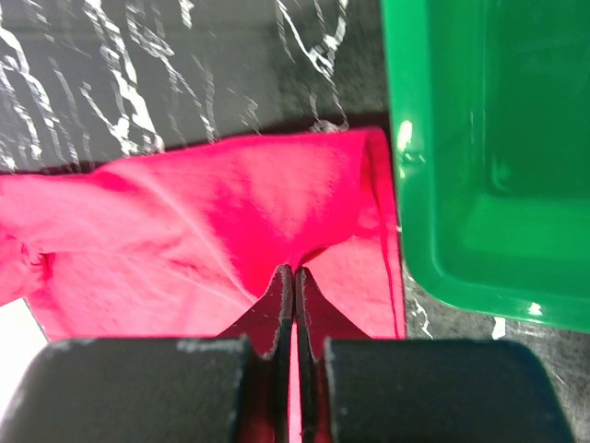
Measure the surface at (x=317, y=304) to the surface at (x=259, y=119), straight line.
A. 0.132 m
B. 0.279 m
A. 0.132 m
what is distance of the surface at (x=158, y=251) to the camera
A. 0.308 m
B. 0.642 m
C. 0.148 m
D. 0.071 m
A. 0.308 m
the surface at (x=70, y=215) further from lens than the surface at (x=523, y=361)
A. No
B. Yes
B. Yes
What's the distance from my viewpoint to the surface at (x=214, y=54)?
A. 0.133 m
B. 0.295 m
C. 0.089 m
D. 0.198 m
D. 0.198 m
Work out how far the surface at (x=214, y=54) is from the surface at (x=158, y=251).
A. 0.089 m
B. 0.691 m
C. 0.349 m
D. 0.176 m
D. 0.176 m
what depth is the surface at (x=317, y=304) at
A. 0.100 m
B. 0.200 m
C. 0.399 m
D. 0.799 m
A. 0.100 m
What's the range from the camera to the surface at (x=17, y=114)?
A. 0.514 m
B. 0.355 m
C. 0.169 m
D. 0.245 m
B. 0.355 m
